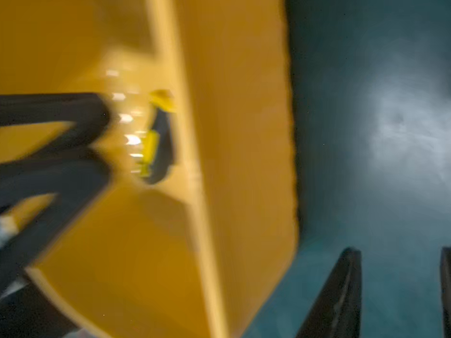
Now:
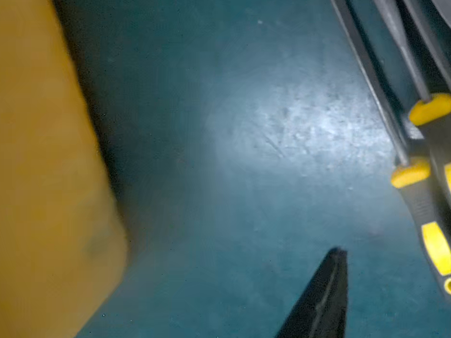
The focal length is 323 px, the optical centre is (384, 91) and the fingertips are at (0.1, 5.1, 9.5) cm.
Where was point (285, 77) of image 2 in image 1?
out of view
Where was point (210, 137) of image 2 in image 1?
[382, 161]
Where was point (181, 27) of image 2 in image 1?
[382, 65]
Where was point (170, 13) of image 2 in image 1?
[375, 55]
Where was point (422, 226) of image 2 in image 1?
out of view
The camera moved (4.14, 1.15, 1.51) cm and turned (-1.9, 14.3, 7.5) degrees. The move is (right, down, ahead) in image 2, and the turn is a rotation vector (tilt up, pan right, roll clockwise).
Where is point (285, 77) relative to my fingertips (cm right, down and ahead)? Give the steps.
Match in image 1: out of view, so can't triangulate
Estimated depth ≈ 13.1 cm
Right of the camera = (x − centre x) × depth / focal length = (285 − 384) × 13.1 / 323 = -4.0 cm
Down from the camera = (y − centre y) × depth / focal length = (77 − 91) × 13.1 / 323 = -0.6 cm
Offset = (right, down, depth) − fingertips = (-4.0, -0.6, 13.1) − (0.1, 5.1, 9.5) = (-4.1, -5.7, 3.6) cm
Would closing now pinch that exact spot? no
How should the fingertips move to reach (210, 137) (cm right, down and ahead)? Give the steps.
Match in image 1: (382, 161)
Lens distortion: small
Without the rotation = (382, 161) rotated by (1.9, -14.3, -7.5) degrees = (309, 157)
Disparity in x = 309 − 210 = 99 px
Pixels from centre = 309 − 384 = -75 px
Depth = (focal length × move right − pixels from centre × move ahead) / disparity = (323 × 4.14 − (-75) × 1.51) / 99 = (1337.22 − (-113.25)) / 99 = 1450.47 / 99 = 14.7 cm
Right of the camera = (x − centre x) × depth / focal length = (210 − 384) × 14.7 / 323 = -7.9 cm
Down from the camera = (y − centre y) × depth / focal length = (137 − 91) × 14.7 / 323 = 2.1 cm
Offset = (right, down, depth) − fingertips = (-7.9, 2.1, 14.7) − (0.1, 5.1, 9.5) = (-8.0, -3.0, 5.2) cm
Would closing now pinch that exact spot? no
